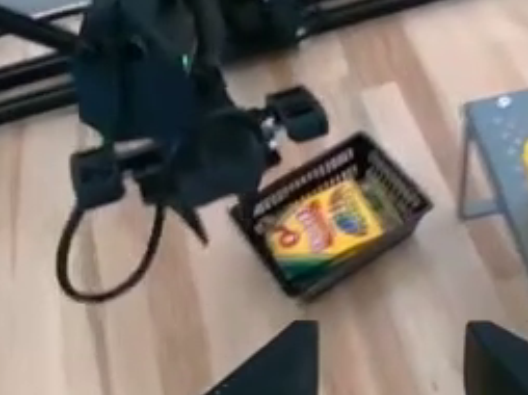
Would the robot find the black basket @ column 358, row 163 narrow enough for its fingers, which open to 20 centimetres?
yes
Would the black basket @ column 358, row 163 have to shift to the right or to the left to be centred horizontally in the shot?
left
